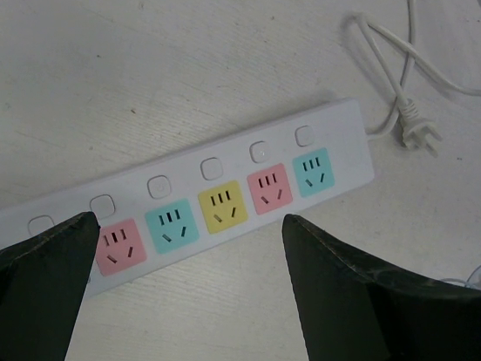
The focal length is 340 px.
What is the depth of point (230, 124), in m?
0.292
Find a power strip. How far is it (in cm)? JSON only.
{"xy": [169, 208], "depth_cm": 25.1}
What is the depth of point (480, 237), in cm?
38.8
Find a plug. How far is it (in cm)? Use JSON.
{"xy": [419, 128], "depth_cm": 32.2}
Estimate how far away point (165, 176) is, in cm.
24.8
